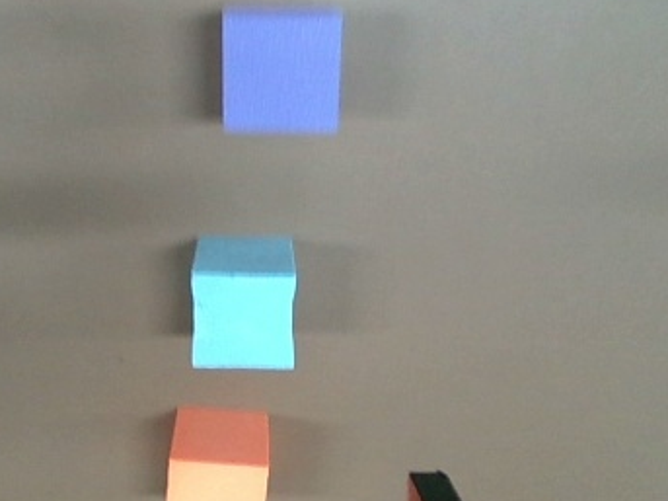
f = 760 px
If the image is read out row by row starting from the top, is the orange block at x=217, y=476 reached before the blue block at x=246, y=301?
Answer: no
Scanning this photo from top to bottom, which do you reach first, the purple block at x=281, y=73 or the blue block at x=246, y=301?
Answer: the purple block
